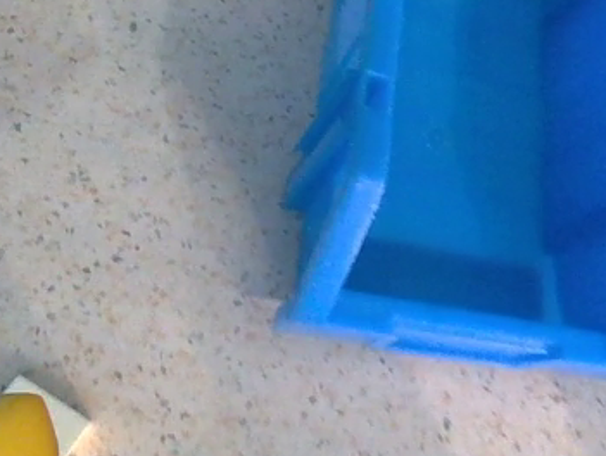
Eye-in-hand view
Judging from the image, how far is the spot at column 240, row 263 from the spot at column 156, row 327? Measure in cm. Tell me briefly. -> The spot at column 240, row 263 and the spot at column 156, row 327 are 4.4 cm apart.
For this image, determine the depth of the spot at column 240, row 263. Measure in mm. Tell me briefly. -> The spot at column 240, row 263 is at a depth of 301 mm.
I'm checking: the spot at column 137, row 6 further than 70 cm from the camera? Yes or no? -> no
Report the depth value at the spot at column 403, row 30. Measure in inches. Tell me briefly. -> Looking through the camera, the spot at column 403, row 30 is about 14.0 in away.
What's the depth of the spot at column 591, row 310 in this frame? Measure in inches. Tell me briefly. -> Looking through the camera, the spot at column 591, row 310 is about 11.9 in away.
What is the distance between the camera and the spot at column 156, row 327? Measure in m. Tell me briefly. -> The spot at column 156, row 327 is at a depth of 0.285 m.
